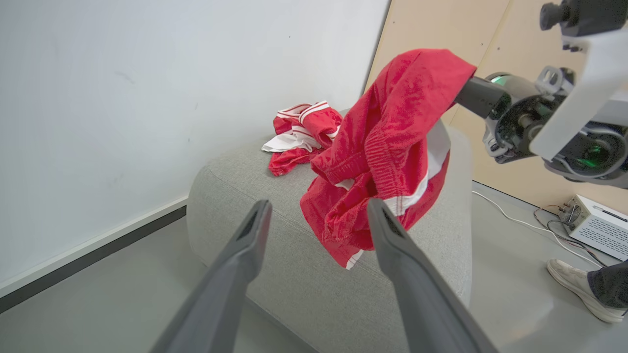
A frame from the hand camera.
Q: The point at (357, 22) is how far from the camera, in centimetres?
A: Looks like 120 cm.
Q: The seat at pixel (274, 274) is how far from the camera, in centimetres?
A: Looks like 42 cm.
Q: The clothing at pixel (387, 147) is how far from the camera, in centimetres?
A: Looks like 17 cm.
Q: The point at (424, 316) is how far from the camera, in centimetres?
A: Looks like 6 cm.
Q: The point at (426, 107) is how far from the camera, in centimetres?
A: Looks like 16 cm.
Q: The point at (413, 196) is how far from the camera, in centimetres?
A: Looks like 18 cm.
